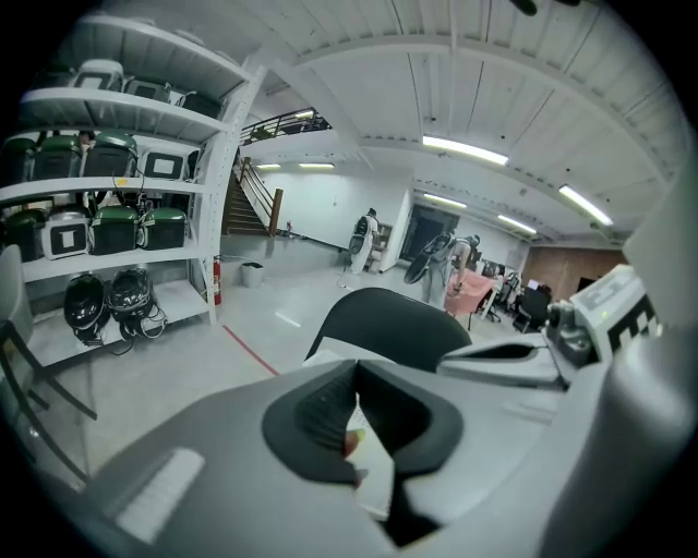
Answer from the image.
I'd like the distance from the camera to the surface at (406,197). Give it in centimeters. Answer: ~402.9 centimeters
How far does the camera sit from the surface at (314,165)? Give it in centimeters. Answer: ~397.4 centimeters
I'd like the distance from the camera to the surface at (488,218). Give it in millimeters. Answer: ~4165 millimeters
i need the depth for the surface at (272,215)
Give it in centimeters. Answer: ~378.2 centimeters
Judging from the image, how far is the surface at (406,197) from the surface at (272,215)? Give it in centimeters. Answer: ~353.6 centimeters
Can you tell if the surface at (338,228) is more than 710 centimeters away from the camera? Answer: no
